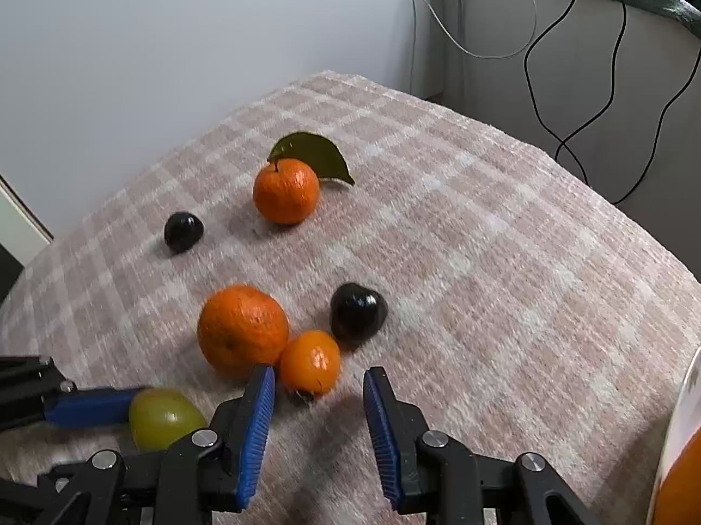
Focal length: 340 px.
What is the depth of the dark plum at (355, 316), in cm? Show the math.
True size ≈ 2.4 cm
Endpoints: (333, 294), (374, 335)
Size in the image = √((374 - 333)² + (335 - 294)²) = 58 px
Distance from the camera = focal length × true size / size in the image = 340 × 2.4 / 58 = 14.1 cm
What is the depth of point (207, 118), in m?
0.297
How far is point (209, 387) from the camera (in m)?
0.142
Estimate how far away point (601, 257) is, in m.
0.138
